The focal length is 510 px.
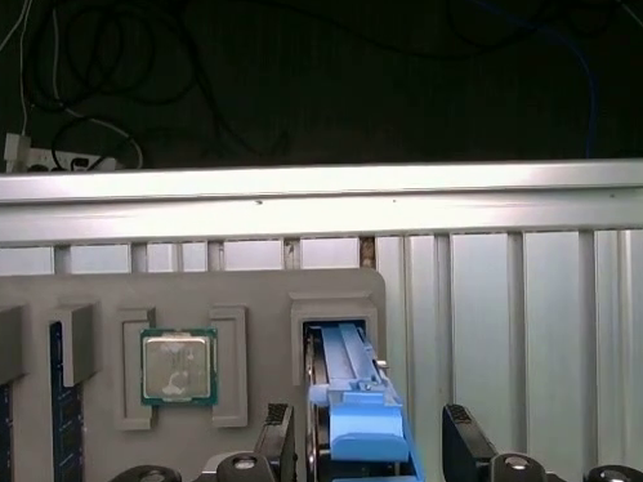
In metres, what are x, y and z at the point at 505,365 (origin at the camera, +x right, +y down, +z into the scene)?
(0.100, 0.067, 0.272)

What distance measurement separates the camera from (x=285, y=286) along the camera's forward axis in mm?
263

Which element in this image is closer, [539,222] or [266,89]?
[539,222]

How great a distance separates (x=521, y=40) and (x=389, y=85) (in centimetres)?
30.9

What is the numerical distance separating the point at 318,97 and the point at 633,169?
88.0 centimetres

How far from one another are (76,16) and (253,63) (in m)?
0.39

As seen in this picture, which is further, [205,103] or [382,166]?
[205,103]

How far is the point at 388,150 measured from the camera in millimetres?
1091

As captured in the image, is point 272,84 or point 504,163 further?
point 272,84

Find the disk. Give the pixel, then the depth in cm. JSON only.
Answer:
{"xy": [353, 362], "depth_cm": 16.4}

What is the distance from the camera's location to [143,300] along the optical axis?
25.9cm

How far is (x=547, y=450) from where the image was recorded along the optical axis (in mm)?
274

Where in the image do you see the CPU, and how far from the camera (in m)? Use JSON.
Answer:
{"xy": [178, 366], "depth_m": 0.250}

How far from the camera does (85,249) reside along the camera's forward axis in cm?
26.8

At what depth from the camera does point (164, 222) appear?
26.9cm

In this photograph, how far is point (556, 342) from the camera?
27.2cm

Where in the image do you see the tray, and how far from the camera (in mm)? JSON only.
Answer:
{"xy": [98, 297], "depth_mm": 260}

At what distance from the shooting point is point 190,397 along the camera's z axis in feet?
0.83

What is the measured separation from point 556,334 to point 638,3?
3.795 feet

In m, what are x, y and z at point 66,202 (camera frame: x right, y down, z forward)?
(-0.132, -0.020, 0.268)
